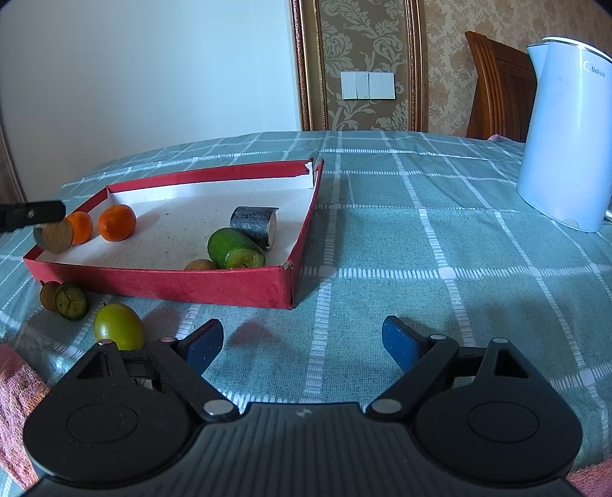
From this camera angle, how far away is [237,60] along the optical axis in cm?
72.7

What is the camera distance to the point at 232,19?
643mm

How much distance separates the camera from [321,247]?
234 mm

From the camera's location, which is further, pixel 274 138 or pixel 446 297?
pixel 274 138

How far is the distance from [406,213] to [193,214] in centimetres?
22.8

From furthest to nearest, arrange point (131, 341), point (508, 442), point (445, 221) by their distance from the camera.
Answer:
point (445, 221)
point (131, 341)
point (508, 442)

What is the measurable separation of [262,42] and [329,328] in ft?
2.938

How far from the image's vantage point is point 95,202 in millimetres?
329

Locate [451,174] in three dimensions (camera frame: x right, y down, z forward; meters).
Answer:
(0.209, -0.113, 0.354)

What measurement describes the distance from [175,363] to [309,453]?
0.049 metres

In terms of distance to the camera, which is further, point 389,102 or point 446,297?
point 389,102

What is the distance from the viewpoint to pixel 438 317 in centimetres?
16.4

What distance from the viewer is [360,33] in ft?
2.133

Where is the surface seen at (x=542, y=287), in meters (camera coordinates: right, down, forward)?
(0.191, 0.026, 0.168)

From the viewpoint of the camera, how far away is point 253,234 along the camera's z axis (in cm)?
21.2

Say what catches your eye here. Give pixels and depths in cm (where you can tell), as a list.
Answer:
- yellow-green fruit [119,331]: 14.0 cm
- dark green round fruit [71,302]: 17.2 cm
- small brown fruit [49,295]

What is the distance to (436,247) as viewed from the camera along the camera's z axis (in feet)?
0.729

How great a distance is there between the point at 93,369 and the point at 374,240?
0.712 ft
